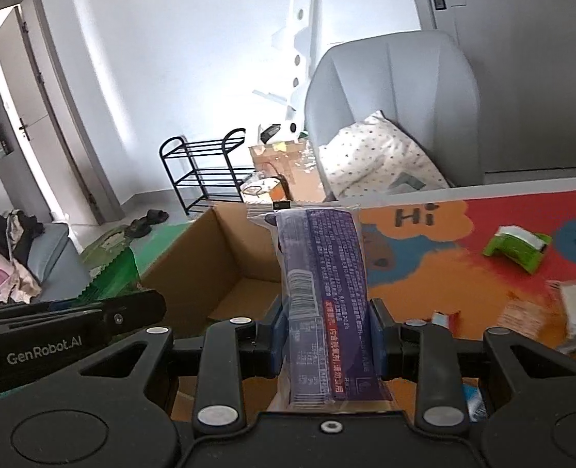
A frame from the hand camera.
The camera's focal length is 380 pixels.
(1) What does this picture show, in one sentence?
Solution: It shows a black gripper holding a wrapped purple item over a table with an open cardboard box and small packets on it.
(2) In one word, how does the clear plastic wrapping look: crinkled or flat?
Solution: Crinkled
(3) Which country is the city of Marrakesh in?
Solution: Marrakesh is in Morocco.
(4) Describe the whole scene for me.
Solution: A black gripper holds a purple item in clear wrapping in front of an open cardboard box on a multicoloured tabletop. Several small, colourful packets are scattered on the right side, and a black wire rack stands behind the box. Grey chairs can be seen in the background.
(5) whether point [416, 115] is farther from the viewer than the green pack at [517, 241]
Write 1 for yes and 0 for no.
Solution: 1
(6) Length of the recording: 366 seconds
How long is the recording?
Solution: 366 seconds
(7) Estimate the camera's range to the long purple snack packet at [325, 285]. In centimetres, please.
Solution: 13 centimeters.
